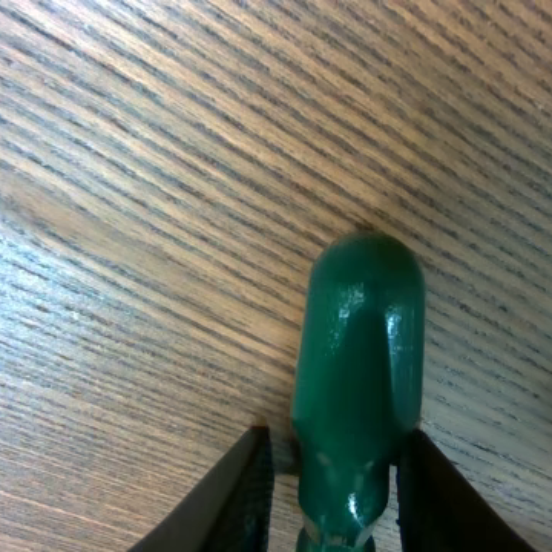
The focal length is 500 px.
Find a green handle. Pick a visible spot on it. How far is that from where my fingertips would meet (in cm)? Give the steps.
Where the fingertips would meet: pixel (335, 453), depth ≈ 9.5 cm
Green handle: pixel (361, 358), depth ≈ 6.9 cm
Ahead = object depth - fingertip depth = 6.9 - 9.5 = -2.6 cm
Right of the fingertips ≈ 0.4 cm
Down from the fingertips ≈ -2.3 cm
Straight-line distance = √(ahead² + right² + down²) = √((-2.6)² + 0.4² + (-2.3)²) = 3.5 cm
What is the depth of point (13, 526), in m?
0.11
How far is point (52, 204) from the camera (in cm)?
7.4
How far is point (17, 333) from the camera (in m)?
0.08
